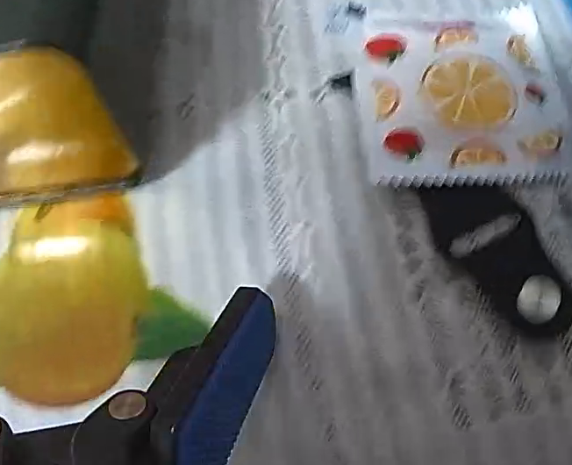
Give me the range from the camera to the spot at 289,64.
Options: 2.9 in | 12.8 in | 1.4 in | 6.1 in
6.1 in
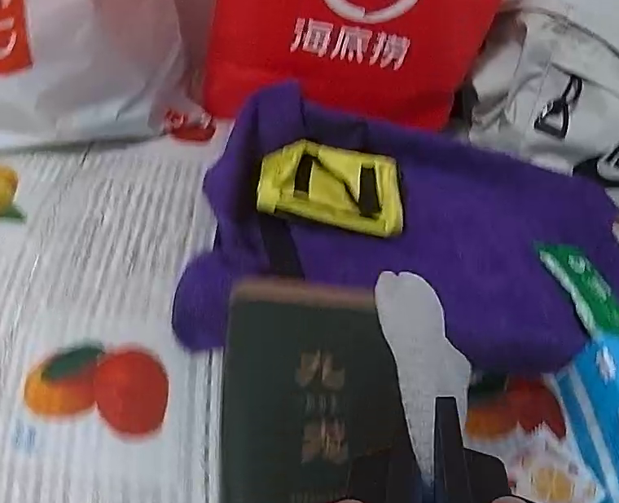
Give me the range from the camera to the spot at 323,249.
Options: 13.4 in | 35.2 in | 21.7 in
13.4 in
